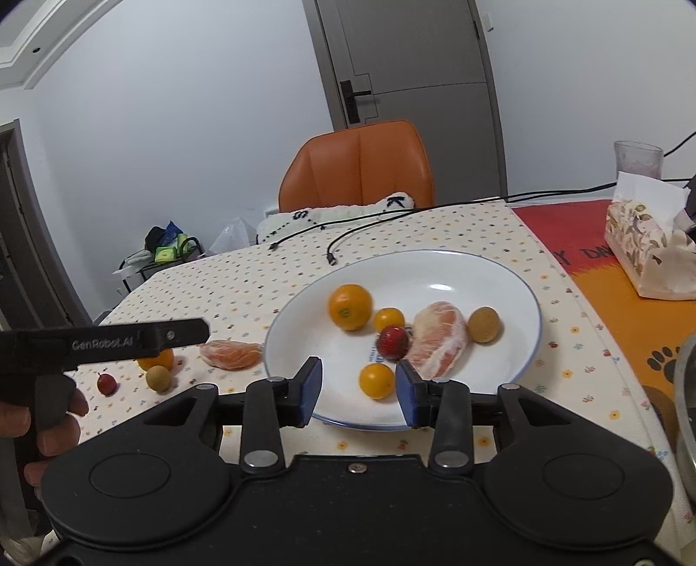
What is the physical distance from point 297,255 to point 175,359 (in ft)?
0.814

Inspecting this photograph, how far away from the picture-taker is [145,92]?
4.653 feet

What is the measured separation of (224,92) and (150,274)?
1.309m

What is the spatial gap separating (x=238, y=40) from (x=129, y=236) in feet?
5.014

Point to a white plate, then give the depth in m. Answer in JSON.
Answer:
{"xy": [500, 279], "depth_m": 0.255}

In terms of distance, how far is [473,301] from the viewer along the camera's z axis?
0.881ft

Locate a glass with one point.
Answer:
(637, 158)

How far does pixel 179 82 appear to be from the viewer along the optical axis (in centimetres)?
140.9

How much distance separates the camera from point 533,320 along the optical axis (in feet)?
0.649

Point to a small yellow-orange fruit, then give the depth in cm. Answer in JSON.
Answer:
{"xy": [377, 380], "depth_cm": 20.5}

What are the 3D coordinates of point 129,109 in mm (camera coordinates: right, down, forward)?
(-1466, -1144, 1458)

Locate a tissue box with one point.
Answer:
(648, 252)

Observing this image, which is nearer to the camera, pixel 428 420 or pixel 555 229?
pixel 428 420

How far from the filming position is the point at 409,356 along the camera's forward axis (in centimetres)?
22.4

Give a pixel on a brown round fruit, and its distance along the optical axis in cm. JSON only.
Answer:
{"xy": [483, 323], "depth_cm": 22.6}

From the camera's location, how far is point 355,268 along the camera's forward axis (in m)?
0.323

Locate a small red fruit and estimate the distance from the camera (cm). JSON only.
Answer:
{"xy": [106, 383], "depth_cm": 27.4}

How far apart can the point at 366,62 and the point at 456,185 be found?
833 millimetres

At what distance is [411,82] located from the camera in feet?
4.655

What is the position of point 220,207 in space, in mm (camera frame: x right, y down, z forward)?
(-831, -486, 1807)

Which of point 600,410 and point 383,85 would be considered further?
point 383,85

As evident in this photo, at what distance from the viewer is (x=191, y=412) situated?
2.76 inches

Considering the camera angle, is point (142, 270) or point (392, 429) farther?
point (142, 270)
